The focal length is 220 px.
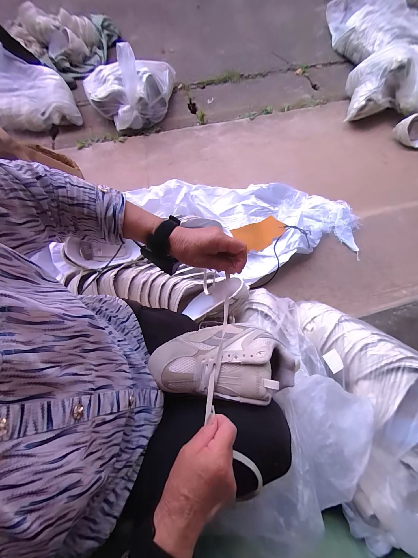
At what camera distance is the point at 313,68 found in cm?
156.2

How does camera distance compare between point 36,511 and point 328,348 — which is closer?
point 36,511

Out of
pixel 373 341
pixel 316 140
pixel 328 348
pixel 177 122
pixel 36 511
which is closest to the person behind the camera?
pixel 36 511

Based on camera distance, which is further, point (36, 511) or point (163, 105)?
point (163, 105)

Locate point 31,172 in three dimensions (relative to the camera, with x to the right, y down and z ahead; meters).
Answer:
(-0.219, -0.131, 0.277)

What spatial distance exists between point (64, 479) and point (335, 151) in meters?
1.418

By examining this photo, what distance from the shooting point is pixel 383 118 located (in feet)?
4.057

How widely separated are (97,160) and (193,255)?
114.4 cm

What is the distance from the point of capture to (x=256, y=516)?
371mm

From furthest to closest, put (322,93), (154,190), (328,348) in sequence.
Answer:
(322,93), (154,190), (328,348)

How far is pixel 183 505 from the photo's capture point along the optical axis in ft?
0.782

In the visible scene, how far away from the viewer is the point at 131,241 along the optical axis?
742mm

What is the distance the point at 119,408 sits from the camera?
27.8 centimetres

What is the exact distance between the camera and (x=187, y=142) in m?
1.184

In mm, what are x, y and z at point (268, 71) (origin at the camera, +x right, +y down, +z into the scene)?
(389, -1357, 1468)

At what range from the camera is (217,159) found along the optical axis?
1116mm

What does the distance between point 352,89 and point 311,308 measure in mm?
1410

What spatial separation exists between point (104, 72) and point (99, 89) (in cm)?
8.0

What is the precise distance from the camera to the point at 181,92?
1.365 m

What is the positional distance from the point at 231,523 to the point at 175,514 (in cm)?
24.6

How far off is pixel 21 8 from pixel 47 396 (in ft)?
7.611

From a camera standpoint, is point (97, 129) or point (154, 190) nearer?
point (154, 190)

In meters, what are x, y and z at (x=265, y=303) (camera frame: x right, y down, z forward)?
(0.177, 0.077, 0.708)
